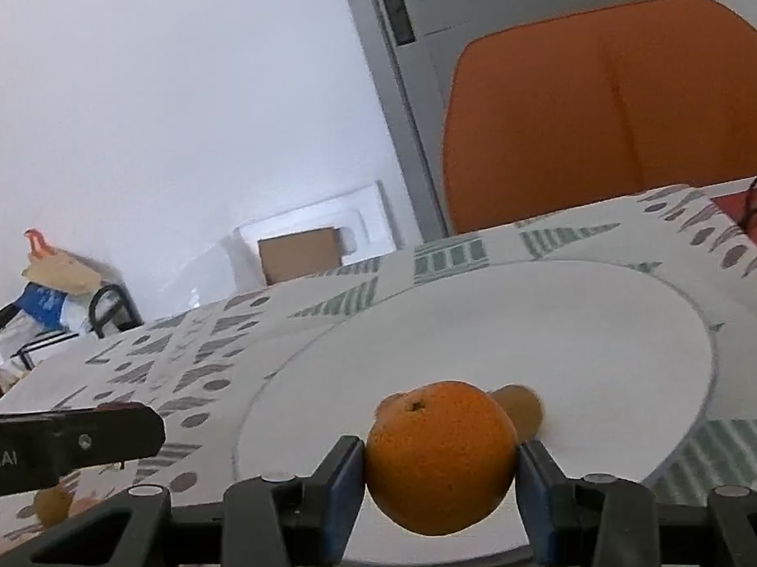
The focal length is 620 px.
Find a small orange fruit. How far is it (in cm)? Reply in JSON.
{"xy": [442, 445], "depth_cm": 11.7}
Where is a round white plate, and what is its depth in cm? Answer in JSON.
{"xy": [615, 352], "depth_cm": 26.7}
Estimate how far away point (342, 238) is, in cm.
173.6
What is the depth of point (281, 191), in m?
1.714
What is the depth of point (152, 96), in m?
1.589
